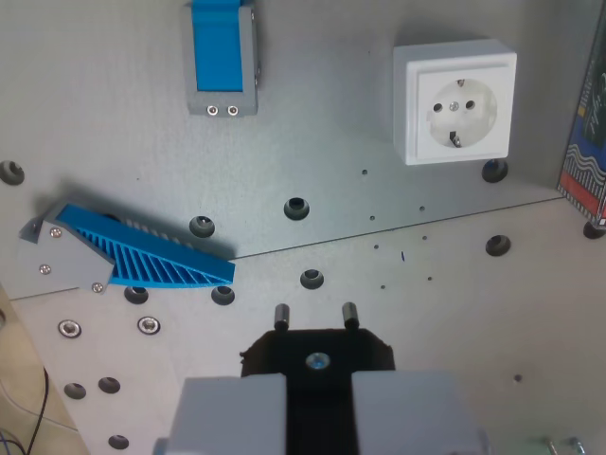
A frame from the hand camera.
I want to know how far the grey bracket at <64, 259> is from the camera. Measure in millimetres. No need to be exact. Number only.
388
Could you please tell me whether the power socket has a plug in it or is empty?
The power socket is empty, with nothing plugged into it.
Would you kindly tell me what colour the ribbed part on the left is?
The ribbed part on the left is blue.
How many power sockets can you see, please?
Just one
